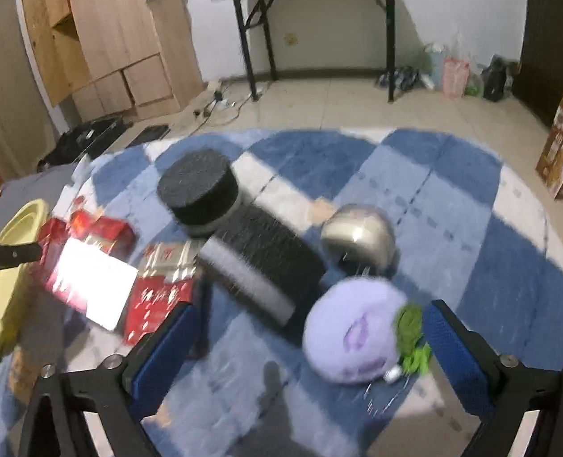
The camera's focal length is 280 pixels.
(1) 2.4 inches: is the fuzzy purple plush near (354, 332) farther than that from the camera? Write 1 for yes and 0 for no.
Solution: 1
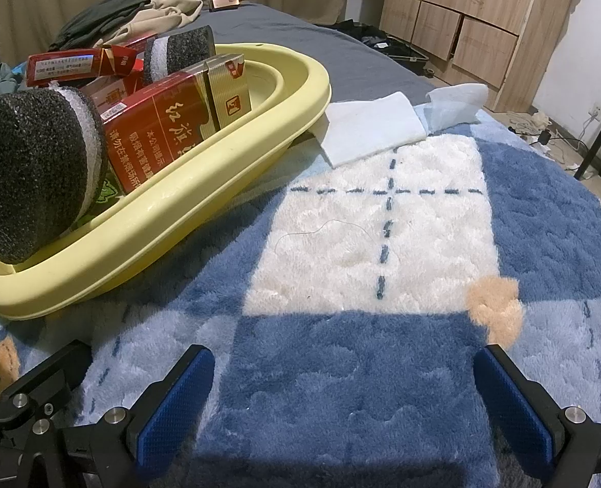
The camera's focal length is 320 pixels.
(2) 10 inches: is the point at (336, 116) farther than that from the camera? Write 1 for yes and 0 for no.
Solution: 0
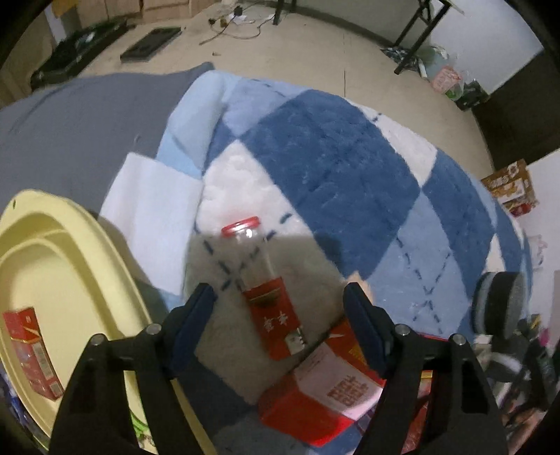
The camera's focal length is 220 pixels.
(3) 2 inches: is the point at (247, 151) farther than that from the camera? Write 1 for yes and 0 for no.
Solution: 1
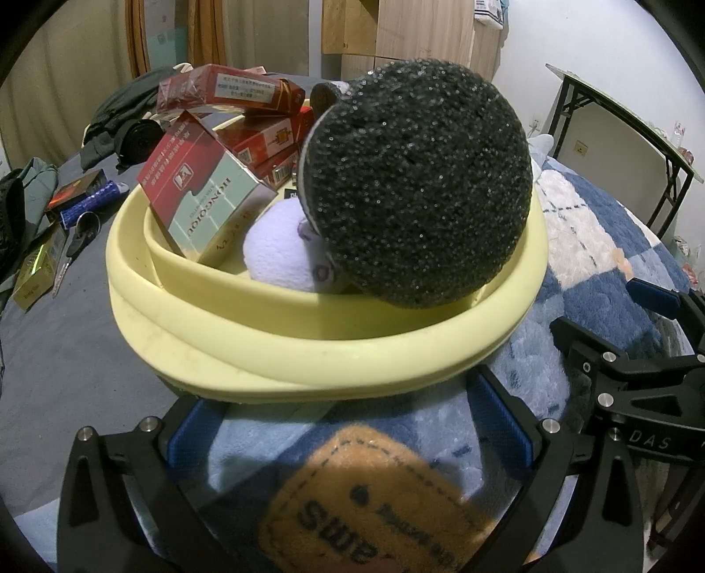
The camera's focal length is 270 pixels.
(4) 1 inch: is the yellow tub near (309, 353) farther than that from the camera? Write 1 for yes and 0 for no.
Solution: 1
